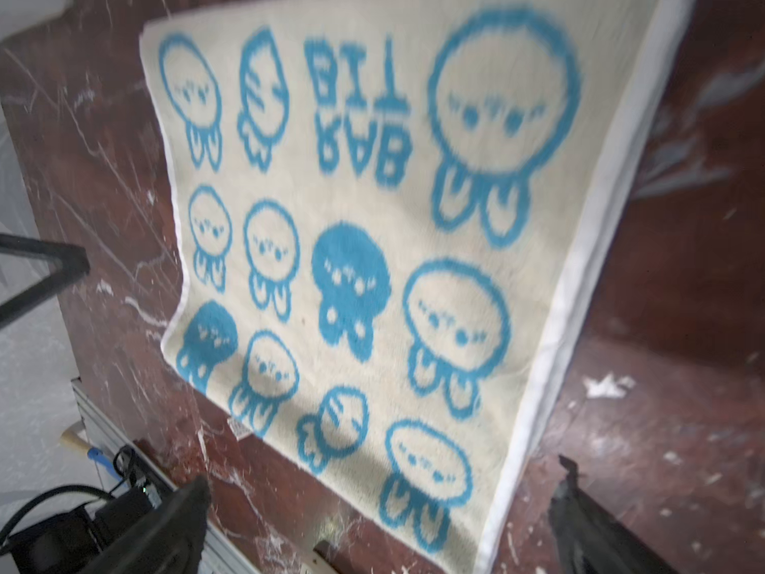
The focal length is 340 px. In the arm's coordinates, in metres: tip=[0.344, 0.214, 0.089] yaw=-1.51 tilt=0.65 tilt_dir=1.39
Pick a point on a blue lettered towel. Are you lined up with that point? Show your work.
Blue lettered towel: pixel (405, 140)
Going straight down, the gripper lands at: (466, 378)
Offset right in the image: about -0.034 m
Offset up in the image: about 0.090 m
Image right, in the arm's axes = (cos(yaw), sin(yaw)) = (cos(-1.51), sin(-1.51)) = (0.061, -0.998)
Image up, in the arm's axes = (-sin(yaw), cos(yaw)) = (0.998, 0.061)
Move = offset right * image right + offset up * image up = -0.034 * (0.061, -0.998) + 0.090 * (0.998, 0.061) = (0.088, 0.039) m
New position = tip + move = (0.344, 0.214) + (0.088, 0.039) = (0.432, 0.253) m
Length of the move = sqrt(0.088^2 + 0.039^2) = 0.096 m
Lined up (within 0.02 m)? 0.096 >= 0.02, so no
